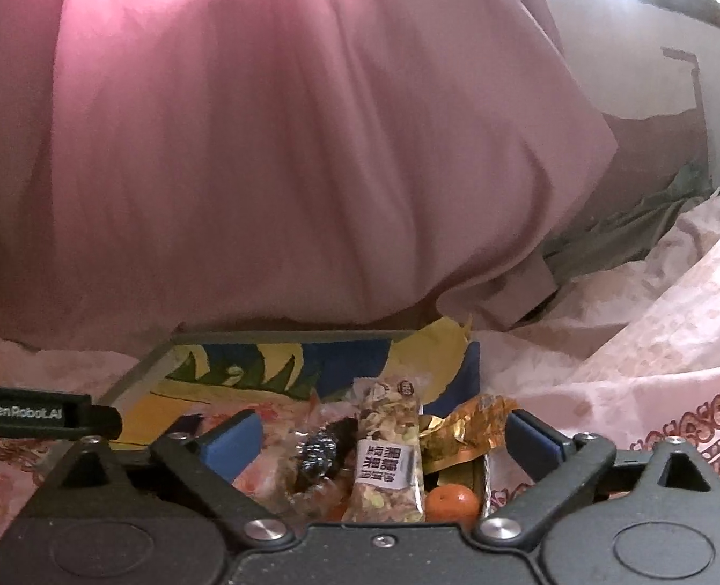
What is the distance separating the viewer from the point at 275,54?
44.3 cm

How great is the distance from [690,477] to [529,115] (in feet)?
1.331

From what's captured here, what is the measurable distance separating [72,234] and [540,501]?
757 millimetres

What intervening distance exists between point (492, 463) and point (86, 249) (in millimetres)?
693

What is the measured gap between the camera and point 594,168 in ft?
1.266

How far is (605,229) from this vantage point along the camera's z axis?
0.523m

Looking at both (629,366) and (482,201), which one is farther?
(482,201)

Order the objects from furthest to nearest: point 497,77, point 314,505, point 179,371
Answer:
point 179,371 → point 497,77 → point 314,505

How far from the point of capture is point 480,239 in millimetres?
430

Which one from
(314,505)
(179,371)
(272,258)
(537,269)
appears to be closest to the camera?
(314,505)

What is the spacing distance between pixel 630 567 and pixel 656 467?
1.49 inches

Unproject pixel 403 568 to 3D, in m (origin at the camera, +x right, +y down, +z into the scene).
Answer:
(0.006, 0.039, 0.047)

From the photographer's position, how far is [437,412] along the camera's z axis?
0.303 meters

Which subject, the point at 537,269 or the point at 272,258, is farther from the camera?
the point at 272,258

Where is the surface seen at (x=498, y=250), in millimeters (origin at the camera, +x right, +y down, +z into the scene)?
(157, -49, 437)

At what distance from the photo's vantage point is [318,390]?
0.375m

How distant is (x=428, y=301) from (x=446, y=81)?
259 millimetres

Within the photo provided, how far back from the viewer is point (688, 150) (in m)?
0.505

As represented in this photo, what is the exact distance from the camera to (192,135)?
0.538 meters

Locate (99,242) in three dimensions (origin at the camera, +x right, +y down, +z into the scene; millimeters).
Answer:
(-446, -92, 580)

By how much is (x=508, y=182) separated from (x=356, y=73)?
20.5cm

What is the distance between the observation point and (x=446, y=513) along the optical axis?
18.4cm

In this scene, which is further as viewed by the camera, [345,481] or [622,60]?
[622,60]
